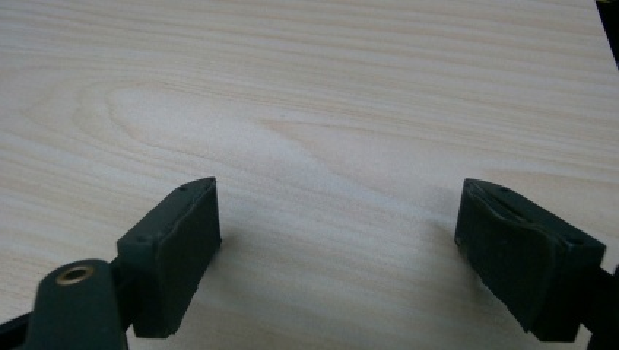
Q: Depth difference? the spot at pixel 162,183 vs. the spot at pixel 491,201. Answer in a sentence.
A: It's 4.1 cm deeper.
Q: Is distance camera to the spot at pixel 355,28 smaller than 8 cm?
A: no
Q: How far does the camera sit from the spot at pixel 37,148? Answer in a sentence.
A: It's 12.6 cm away.
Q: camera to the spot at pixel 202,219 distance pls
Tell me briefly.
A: Roughly 7.8 cm from the viewpoint.
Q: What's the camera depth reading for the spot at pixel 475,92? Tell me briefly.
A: Depth: 13.7 cm.
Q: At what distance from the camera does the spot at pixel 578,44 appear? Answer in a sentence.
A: The spot at pixel 578,44 sits about 15.1 cm away.
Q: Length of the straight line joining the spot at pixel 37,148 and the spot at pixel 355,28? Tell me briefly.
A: Looks like 15.0 cm.
